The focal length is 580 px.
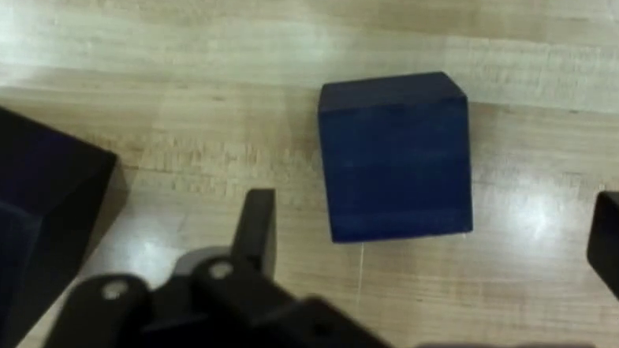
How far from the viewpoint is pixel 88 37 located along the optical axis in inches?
9.47

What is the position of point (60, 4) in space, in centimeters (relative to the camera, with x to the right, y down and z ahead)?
(-10.2, -6.9, 23.7)

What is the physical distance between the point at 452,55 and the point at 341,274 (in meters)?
0.11

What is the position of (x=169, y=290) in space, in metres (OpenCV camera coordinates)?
(-0.028, 0.023, 0.117)

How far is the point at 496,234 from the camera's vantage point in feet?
0.84

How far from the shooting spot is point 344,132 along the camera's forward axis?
7.69 inches

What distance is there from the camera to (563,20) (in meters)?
0.23

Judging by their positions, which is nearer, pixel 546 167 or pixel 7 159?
pixel 7 159

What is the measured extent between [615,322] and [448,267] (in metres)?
0.08

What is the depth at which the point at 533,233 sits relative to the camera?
10.03 inches

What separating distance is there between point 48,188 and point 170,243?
0.07m

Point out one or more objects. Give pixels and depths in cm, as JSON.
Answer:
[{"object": "dark blue cube", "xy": [397, 168], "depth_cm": 19.7}]

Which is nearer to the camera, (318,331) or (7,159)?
(318,331)

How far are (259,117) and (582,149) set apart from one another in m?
0.14

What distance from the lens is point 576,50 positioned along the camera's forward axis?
0.23 metres

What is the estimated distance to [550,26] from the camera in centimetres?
22.7

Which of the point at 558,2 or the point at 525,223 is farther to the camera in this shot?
the point at 525,223

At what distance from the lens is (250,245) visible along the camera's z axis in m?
0.13
